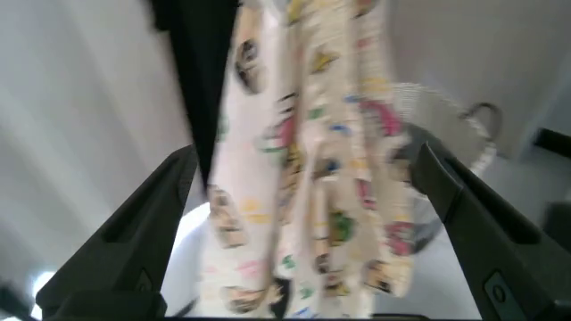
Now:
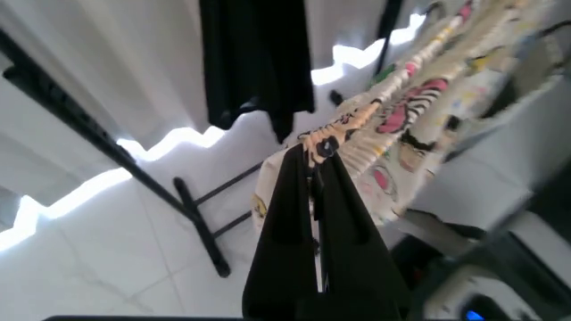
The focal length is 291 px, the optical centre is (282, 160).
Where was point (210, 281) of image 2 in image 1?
out of view
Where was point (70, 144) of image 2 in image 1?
out of view
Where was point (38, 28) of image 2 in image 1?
out of view
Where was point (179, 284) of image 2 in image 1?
out of view
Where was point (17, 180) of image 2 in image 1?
out of view
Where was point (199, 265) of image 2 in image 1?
out of view
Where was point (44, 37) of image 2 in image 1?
out of view
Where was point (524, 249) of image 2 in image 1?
out of view
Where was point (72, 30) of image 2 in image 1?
out of view
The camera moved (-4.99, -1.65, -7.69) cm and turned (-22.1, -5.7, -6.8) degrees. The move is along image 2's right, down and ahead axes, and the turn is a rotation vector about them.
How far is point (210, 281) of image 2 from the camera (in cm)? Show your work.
In image 1: out of view, so can't triangulate
Estimated depth ≈ 92.5 cm
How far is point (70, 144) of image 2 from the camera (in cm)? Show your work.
In image 1: out of view, so can't triangulate
Estimated depth ≈ 91.5 cm
